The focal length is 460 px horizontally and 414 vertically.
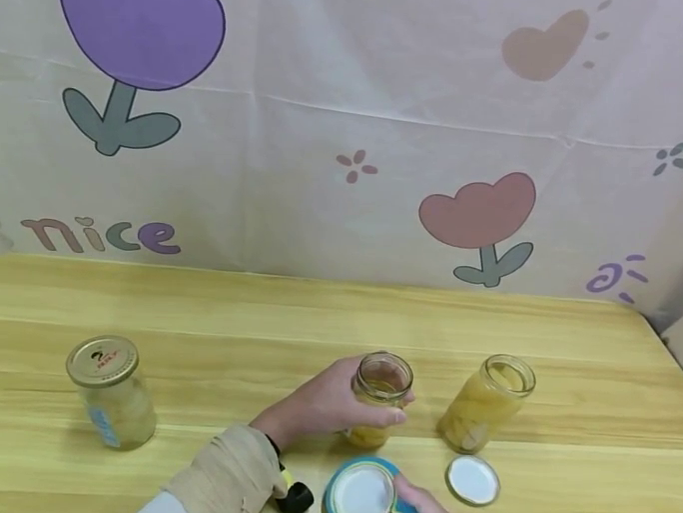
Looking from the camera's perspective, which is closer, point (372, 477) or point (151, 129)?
point (372, 477)

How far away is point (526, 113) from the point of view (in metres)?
0.515

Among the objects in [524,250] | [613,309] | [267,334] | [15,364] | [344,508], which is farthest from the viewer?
[613,309]

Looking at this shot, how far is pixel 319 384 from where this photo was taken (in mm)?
455

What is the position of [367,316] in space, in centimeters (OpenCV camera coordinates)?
(3.6, 9.6, 65.4)

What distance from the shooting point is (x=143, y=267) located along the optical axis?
2.202ft

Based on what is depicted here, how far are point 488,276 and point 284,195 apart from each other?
13.78 inches

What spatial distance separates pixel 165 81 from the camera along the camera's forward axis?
0.464 meters

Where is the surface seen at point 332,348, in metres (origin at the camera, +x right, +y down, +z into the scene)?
(-0.012, 0.134, 0.601)

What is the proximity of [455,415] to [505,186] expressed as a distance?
1.028ft

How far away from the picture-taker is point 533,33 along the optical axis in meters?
0.451

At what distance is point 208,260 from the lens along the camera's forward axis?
2.198 feet

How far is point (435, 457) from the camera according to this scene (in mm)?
497

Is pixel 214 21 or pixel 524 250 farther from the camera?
pixel 524 250

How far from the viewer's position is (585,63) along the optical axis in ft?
1.581

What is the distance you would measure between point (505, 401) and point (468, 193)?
0.284 meters

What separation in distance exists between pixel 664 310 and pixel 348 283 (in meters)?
0.500

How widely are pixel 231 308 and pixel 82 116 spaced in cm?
30.7

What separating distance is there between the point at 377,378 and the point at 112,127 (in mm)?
409

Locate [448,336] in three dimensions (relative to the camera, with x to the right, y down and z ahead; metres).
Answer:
(0.150, 0.125, 0.649)

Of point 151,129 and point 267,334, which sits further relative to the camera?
point 267,334

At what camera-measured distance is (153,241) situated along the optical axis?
63.6 centimetres

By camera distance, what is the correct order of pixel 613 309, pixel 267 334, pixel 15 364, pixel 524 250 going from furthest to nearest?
pixel 613 309 → pixel 524 250 → pixel 267 334 → pixel 15 364
